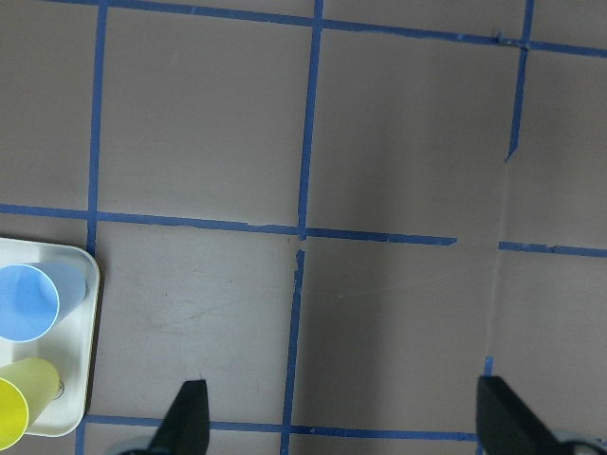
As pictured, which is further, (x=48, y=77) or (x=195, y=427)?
(x=48, y=77)

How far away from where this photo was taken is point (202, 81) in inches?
19.68

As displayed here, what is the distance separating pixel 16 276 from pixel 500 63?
583mm

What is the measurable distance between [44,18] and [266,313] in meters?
0.415

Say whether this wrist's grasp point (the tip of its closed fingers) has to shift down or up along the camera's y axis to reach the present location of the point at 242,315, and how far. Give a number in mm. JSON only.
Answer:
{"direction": "down", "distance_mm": 44}

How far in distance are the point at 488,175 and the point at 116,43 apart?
455 mm

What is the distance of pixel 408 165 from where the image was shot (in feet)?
1.699

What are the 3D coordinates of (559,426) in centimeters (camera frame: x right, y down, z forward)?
(31.7, 24.7, 54.8)

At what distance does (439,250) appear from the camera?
0.526 m

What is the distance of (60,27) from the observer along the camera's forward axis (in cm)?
48.8

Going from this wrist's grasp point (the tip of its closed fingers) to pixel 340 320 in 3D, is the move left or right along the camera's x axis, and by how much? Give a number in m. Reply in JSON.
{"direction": "right", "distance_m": 0.029}

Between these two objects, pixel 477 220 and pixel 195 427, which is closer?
pixel 195 427

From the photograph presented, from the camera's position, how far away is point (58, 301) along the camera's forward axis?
42.4 cm

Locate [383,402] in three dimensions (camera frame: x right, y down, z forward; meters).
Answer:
(0.094, 0.210, 0.534)

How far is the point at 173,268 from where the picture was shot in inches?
20.12

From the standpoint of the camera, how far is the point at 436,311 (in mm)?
531

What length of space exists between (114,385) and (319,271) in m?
0.275

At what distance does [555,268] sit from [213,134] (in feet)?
1.442

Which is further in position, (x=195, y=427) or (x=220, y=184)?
(x=220, y=184)

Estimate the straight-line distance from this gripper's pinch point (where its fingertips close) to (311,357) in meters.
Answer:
0.378

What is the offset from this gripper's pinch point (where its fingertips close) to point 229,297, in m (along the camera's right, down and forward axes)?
(-0.103, 0.022, 0.356)

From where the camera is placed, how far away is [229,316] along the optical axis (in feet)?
1.699

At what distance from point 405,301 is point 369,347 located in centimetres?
7.0

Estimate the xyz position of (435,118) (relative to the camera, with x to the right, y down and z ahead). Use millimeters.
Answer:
(152, -131, 516)

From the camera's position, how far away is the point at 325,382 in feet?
1.734
